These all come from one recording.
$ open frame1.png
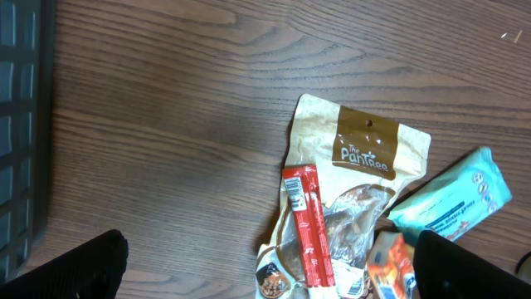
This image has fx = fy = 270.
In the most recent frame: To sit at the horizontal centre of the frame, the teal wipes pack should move left.
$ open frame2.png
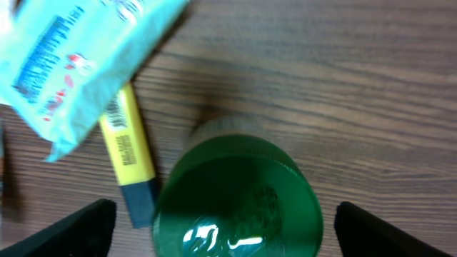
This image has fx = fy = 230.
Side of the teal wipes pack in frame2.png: left.
